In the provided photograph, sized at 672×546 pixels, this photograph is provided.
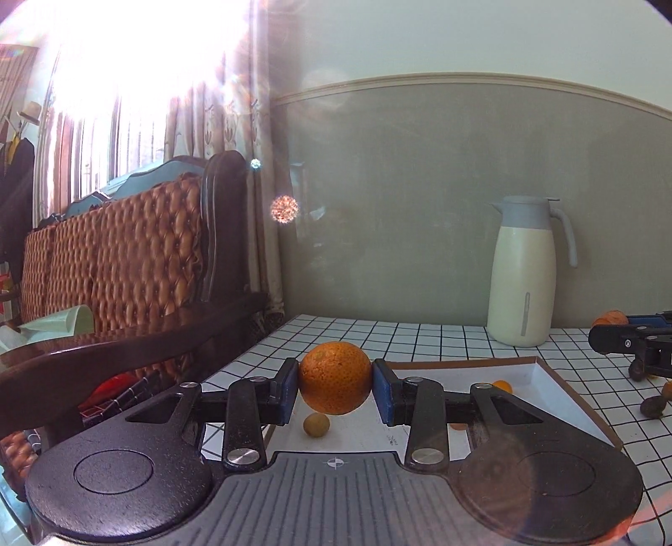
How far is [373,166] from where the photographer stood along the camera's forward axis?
670mm

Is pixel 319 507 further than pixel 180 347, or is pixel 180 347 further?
pixel 180 347

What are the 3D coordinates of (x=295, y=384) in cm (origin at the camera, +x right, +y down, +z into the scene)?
(-1.7, 4.1, 13.2)

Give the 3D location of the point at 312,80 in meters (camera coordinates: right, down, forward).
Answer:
(-0.057, -0.537, 0.674)

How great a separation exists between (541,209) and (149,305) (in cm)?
84.6

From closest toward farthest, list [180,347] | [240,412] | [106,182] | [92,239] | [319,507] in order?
[319,507]
[240,412]
[180,347]
[92,239]
[106,182]

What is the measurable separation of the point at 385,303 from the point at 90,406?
0.699m

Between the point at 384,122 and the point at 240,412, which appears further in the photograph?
the point at 384,122

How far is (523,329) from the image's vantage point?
0.490 meters

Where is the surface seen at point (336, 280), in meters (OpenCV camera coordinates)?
(0.004, -0.022, 0.758)

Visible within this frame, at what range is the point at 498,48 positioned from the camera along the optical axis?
0.504m

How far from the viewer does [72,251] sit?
0.848 metres

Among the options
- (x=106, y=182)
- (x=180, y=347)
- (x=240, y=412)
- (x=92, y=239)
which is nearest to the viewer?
(x=240, y=412)

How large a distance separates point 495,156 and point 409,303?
390 mm

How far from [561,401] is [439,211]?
1.544 feet

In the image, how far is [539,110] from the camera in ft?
1.661

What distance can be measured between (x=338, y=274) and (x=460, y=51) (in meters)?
0.637

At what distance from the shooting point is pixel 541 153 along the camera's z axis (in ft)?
1.746

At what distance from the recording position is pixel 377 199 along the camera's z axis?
0.684 m

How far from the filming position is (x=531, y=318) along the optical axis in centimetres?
48.2

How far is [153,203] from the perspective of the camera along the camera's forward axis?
0.678 meters

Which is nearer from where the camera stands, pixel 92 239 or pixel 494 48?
pixel 494 48

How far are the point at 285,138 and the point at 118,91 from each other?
1156 mm
